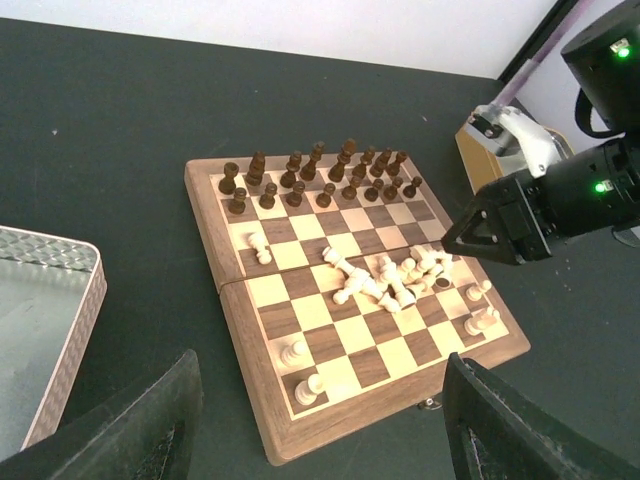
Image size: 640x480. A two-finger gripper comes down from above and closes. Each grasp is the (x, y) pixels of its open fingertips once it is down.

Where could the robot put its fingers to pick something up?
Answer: [[277, 345], [309, 365]]

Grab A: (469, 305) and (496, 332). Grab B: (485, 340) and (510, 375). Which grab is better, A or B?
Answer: A

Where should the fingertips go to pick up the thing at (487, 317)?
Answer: [[468, 306], [493, 338]]

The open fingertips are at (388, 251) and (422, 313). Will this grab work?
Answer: Yes

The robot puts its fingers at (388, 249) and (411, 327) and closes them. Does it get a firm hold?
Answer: Yes

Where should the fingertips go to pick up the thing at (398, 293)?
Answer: [[386, 250], [412, 321]]

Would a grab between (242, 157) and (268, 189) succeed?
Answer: Yes

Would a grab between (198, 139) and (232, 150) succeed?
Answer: No

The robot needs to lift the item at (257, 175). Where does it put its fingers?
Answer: [[237, 169], [270, 179]]

